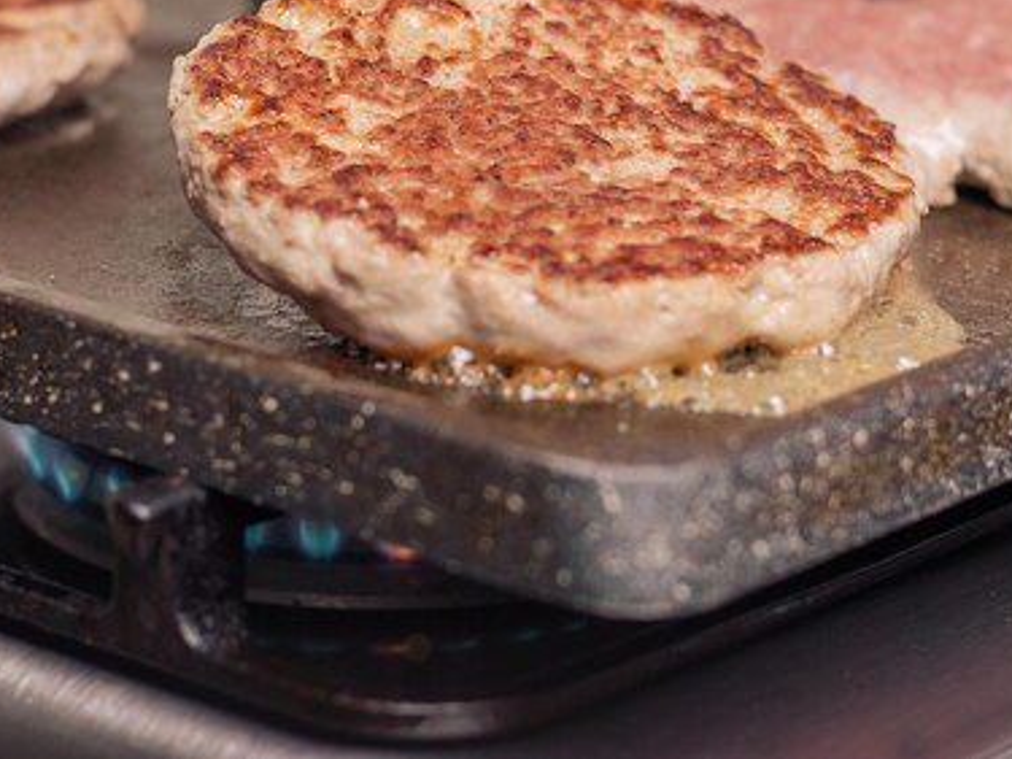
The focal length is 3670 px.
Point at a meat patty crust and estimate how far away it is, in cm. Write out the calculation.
Position in the image: (532, 160)
Endpoints: (171, 95), (910, 230)
Span in the image = √((910 − 171)² + (230 − 95)²) = 751 px
Actual span ≈ 10.5 cm
Depth = focal length × actual span / span in the image = 3670 × 10.5 / 751 = 51.3 cm
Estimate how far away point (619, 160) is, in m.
0.518
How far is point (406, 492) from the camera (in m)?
0.462
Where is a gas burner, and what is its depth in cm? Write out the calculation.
Position in the image: (268, 541)
Endpoints: (20, 487), (511, 600)
Span in the image = √((511 − 20)² + (600 − 487)²) = 504 px
Actual span ≈ 7.5 cm
Depth = focal length × actual span / span in the image = 3670 × 7.5 / 504 = 54.6 cm
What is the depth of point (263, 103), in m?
0.517
